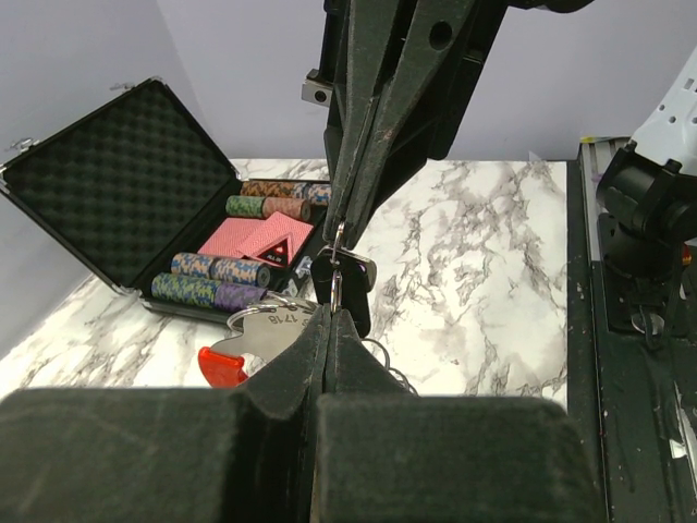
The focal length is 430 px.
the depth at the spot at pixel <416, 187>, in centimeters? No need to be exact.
71
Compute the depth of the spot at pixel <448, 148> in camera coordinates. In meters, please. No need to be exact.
0.21
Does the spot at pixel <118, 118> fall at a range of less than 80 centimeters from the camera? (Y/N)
Y
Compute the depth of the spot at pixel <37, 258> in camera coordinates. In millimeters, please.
629
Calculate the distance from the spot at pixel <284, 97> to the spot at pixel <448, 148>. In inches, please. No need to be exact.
28
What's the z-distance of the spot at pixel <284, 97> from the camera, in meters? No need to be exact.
0.83
